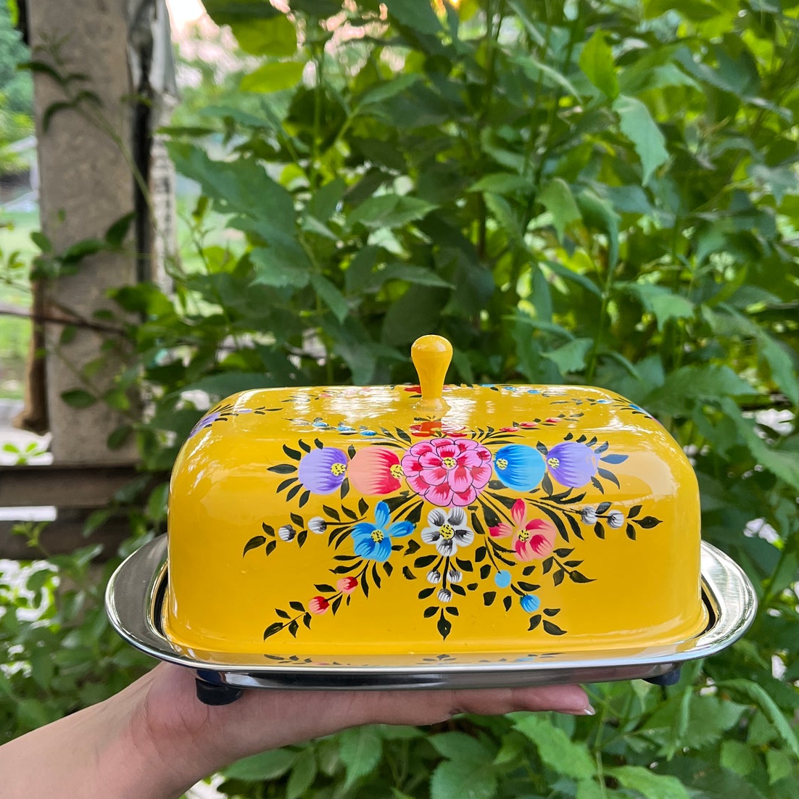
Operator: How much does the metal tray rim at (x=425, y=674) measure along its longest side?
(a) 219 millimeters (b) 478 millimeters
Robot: a
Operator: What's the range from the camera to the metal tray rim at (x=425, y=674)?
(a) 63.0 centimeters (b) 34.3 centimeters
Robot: b
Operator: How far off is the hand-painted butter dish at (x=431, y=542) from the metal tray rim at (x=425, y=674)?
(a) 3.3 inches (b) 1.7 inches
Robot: b
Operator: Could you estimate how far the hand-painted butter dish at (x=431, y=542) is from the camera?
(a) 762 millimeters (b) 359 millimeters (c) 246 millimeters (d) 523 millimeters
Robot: b
